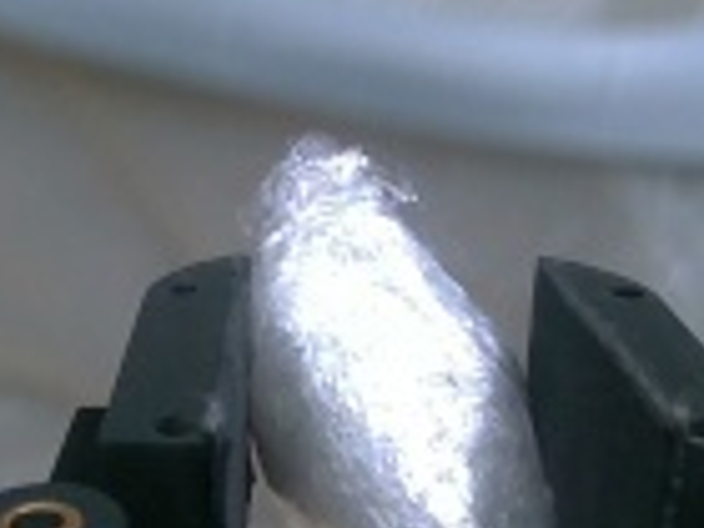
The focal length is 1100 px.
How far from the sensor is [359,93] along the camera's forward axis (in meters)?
0.14

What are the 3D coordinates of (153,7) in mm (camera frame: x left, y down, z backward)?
(26, -34, -142)

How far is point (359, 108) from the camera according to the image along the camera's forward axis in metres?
0.14

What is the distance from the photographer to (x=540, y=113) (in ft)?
0.46

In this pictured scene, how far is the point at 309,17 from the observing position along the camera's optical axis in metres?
0.14

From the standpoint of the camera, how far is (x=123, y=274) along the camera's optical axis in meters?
0.16

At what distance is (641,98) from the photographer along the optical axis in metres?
0.14

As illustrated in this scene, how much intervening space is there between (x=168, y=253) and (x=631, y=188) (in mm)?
65

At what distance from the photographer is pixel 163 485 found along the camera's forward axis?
0.235 ft

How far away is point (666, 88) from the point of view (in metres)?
0.15

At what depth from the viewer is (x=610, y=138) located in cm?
14.2

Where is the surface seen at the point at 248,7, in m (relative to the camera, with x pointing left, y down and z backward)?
(0.014, -0.034, -0.144)

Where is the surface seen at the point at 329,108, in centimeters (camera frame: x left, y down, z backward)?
(0.3, -2.0, -14.2)
